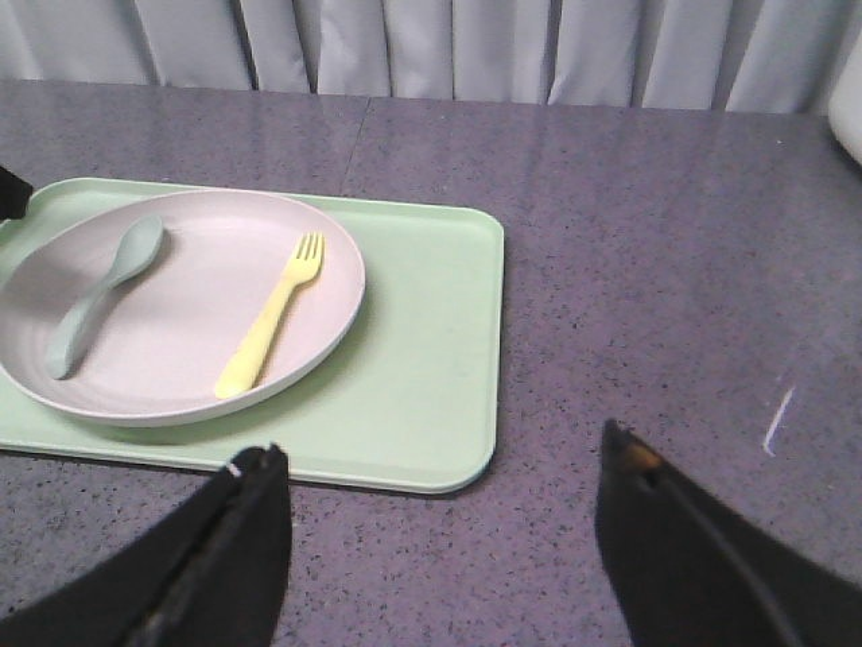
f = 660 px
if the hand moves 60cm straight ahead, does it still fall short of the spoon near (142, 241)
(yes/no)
no

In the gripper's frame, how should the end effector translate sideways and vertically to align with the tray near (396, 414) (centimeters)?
left: 2.2cm, down: 12.1cm

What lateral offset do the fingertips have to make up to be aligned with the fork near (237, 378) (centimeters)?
left: 11.5cm

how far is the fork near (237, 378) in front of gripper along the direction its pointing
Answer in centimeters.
approx. 25.1cm

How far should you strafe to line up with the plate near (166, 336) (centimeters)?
left: 17.3cm

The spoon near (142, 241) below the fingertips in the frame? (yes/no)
no

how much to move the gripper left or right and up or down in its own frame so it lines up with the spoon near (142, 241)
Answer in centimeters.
left: 21.4cm, down: 5.5cm

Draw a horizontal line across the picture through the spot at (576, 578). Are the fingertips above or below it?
above

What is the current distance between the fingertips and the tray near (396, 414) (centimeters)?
approx. 26.8cm

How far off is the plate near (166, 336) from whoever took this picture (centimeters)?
approx. 42.9cm

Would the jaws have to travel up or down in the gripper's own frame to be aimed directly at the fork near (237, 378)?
down

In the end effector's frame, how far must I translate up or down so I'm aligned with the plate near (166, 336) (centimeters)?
down: 9.7cm

